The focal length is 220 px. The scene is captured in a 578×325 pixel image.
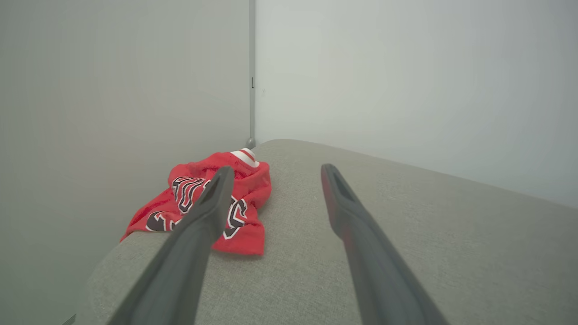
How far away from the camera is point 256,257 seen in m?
0.25

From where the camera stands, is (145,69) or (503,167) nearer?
(145,69)

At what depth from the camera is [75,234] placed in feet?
1.33

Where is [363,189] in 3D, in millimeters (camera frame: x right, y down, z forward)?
(126, 56, 368)

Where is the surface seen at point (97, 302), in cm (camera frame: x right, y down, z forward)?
(-18.0, 14.0, 19.9)

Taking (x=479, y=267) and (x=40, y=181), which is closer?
(x=479, y=267)

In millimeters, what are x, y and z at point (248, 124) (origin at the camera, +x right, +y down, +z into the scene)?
(-149, -118, 841)

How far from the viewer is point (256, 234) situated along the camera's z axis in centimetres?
25.9

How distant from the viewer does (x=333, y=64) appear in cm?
65.9

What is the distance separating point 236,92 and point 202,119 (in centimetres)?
16.9

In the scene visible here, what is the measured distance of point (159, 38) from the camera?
0.47m

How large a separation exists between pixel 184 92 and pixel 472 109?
0.74m

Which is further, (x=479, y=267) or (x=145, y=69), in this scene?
(x=145, y=69)

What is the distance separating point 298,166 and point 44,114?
42.3 centimetres

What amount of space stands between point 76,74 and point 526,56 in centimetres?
91.2

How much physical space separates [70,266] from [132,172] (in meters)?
0.21

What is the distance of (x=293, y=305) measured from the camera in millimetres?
209

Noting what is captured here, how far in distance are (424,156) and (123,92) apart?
2.528 feet

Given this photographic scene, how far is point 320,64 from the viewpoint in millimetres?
676

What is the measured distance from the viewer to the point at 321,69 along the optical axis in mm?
680

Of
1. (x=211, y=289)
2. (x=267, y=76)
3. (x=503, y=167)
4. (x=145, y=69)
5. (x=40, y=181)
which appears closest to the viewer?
(x=211, y=289)

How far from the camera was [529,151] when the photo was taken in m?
0.53

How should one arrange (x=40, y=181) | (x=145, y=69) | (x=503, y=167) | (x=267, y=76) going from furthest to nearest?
1. (x=267, y=76)
2. (x=503, y=167)
3. (x=145, y=69)
4. (x=40, y=181)
